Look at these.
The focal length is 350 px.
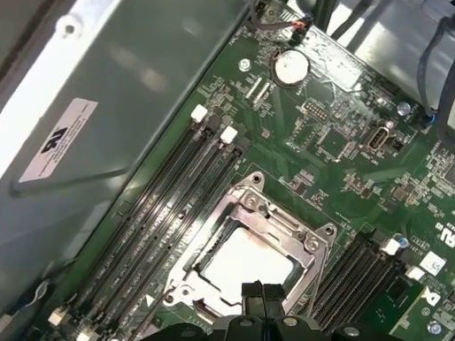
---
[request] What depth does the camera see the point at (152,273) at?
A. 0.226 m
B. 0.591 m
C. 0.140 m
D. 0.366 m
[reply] A
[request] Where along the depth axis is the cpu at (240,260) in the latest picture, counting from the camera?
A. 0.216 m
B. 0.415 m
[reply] A
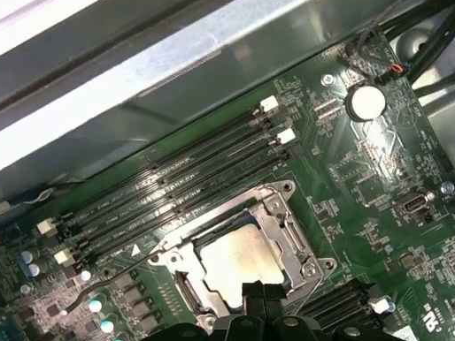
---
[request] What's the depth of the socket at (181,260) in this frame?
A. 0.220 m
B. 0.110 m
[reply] A
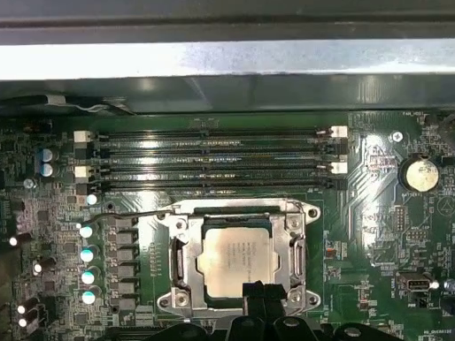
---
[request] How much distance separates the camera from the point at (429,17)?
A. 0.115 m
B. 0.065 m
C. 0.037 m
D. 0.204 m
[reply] B
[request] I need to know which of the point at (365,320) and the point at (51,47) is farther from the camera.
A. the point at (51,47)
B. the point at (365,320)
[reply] B
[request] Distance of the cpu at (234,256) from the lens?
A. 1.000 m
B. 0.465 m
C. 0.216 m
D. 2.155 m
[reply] C
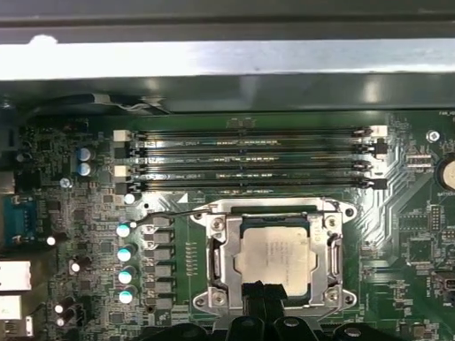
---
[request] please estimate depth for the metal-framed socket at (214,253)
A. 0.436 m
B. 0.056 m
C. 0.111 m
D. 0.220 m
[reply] D
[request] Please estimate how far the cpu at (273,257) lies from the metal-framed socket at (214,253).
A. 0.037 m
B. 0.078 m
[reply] A
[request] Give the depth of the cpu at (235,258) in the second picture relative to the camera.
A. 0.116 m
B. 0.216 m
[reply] B
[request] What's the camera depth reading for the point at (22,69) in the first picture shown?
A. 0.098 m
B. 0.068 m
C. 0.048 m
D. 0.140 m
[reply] B
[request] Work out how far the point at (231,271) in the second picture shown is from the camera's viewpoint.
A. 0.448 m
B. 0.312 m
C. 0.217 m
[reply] C
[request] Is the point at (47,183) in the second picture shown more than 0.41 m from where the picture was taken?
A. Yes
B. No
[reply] B
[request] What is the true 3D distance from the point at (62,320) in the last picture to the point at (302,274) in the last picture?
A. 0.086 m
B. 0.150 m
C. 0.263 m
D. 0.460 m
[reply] B
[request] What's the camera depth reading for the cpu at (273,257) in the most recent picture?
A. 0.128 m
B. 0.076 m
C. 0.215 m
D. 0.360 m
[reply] C
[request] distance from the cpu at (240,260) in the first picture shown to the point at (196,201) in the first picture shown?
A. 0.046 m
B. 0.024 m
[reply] A
